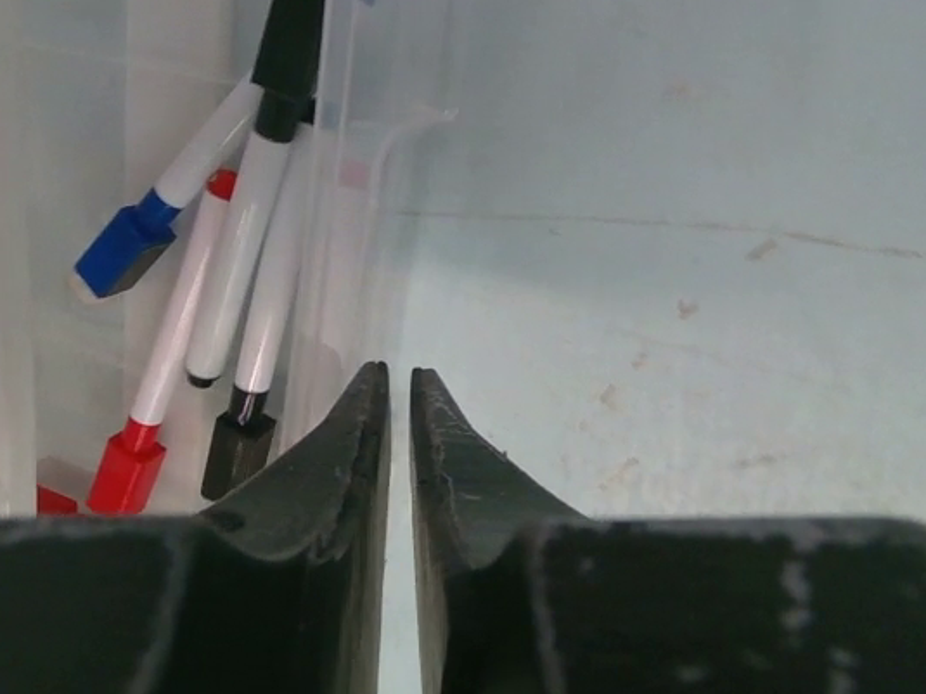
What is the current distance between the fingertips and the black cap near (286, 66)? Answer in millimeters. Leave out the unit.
73
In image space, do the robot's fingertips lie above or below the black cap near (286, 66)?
below
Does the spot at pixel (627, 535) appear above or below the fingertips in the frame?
below
